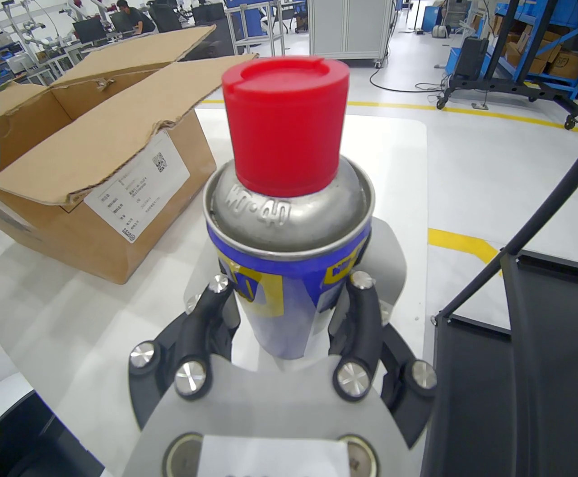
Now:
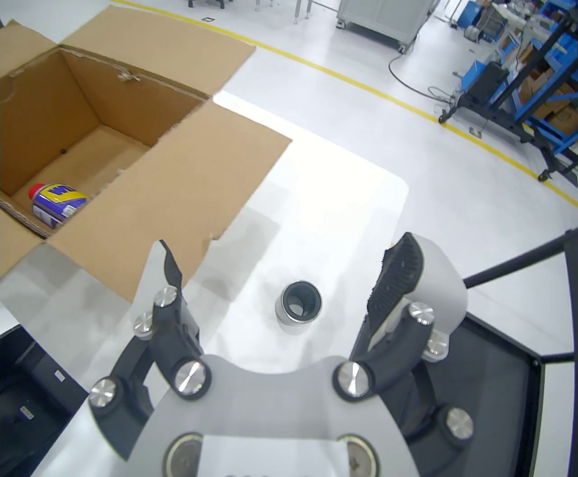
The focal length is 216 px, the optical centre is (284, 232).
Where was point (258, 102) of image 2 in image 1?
hidden
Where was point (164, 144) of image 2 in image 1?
[121, 93]
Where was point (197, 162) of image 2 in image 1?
[152, 91]
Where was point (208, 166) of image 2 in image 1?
[164, 90]
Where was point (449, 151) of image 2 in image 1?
[460, 130]
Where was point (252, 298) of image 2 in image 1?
hidden
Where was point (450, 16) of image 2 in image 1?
[413, 26]
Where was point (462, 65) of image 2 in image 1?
[441, 58]
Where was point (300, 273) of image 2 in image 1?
hidden
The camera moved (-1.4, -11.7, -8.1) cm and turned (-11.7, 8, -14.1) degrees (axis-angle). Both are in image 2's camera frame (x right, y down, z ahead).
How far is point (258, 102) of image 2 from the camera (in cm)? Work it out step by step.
Same point in image 1: hidden, so can't triangulate
Depth by eye ≈ 158.5 cm
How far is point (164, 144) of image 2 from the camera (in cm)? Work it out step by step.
Same point in image 1: (121, 93)
Lens distortion: too large to triangulate
Depth by eye ≈ 22.2 cm
